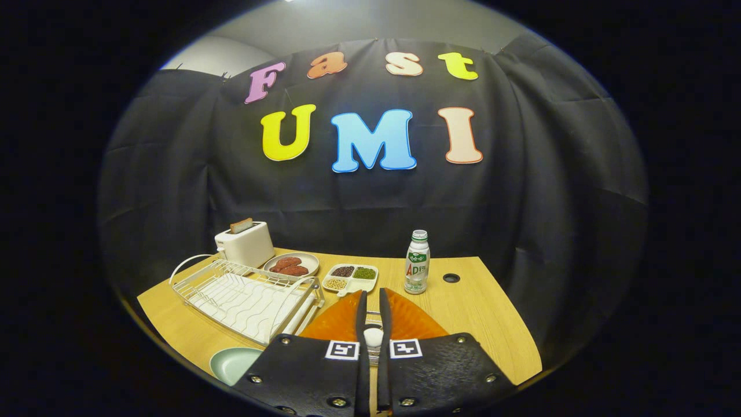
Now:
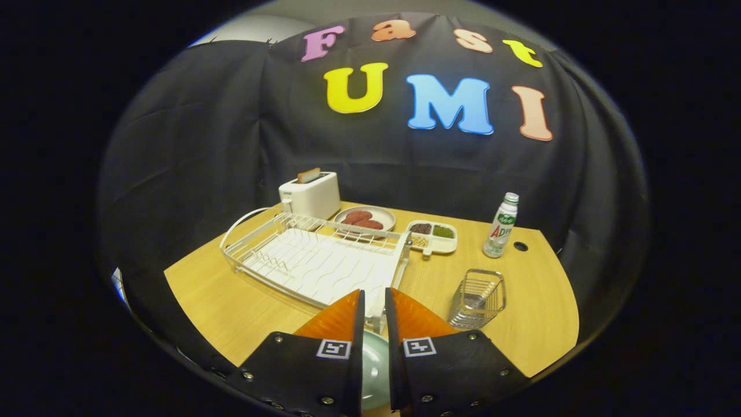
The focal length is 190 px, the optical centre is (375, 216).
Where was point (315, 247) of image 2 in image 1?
[242, 288]
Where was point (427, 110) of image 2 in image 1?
[350, 152]
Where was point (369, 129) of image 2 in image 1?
[297, 175]
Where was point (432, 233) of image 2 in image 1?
[352, 275]
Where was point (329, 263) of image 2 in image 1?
[252, 305]
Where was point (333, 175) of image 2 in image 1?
[263, 224]
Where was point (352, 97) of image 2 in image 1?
[283, 144]
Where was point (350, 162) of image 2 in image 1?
[284, 210]
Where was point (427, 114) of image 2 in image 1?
[350, 156]
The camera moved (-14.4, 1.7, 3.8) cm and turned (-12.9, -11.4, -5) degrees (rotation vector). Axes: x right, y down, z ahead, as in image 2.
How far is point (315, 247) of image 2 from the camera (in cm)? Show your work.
In image 1: (242, 288)
Lens distortion: too large to triangulate
Depth by eye ≈ 48.3 cm
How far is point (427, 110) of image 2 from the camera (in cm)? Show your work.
In image 1: (350, 152)
Lens distortion: too large to triangulate
Depth by eye ≈ 64.5 cm
